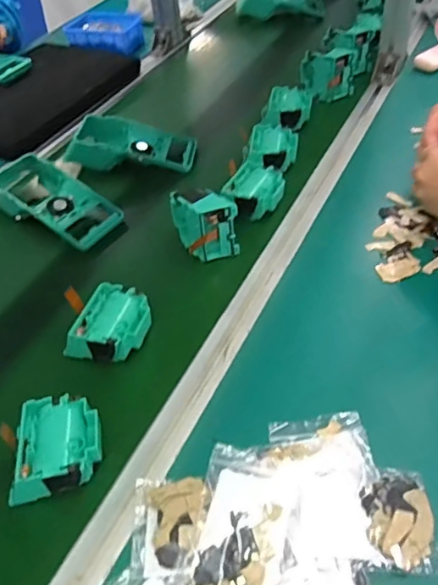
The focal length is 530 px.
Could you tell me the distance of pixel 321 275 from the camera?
601mm

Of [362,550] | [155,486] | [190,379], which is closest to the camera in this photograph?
[362,550]

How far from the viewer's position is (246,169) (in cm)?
70.0

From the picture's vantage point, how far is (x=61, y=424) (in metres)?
0.45

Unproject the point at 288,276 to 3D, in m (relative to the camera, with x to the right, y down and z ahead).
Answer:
(0.078, -0.018, 0.601)

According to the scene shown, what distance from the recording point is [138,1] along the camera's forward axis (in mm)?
1180

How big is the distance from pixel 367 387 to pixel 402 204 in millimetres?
281

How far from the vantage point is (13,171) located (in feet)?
2.32

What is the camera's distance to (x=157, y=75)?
103.3 centimetres

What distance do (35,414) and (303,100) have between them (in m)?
0.61

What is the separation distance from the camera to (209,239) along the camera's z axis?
615 mm

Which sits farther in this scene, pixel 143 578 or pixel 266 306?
pixel 266 306

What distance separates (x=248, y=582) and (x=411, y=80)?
849mm

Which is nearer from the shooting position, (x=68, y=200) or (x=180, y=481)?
(x=180, y=481)

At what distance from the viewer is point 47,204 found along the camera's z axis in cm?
68.8

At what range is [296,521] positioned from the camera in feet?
1.29

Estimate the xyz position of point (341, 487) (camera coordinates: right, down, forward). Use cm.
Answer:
(9.5, 15.1, 41.2)

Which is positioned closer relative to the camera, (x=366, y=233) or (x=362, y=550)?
(x=362, y=550)

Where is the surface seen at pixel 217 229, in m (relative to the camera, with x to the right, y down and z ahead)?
(-0.002, -0.071, 0.604)

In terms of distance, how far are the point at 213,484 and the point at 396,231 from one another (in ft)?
1.25

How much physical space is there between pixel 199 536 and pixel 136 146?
22.15 inches

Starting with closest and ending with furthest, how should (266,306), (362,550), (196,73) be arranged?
(362,550)
(266,306)
(196,73)

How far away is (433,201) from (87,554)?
484 millimetres
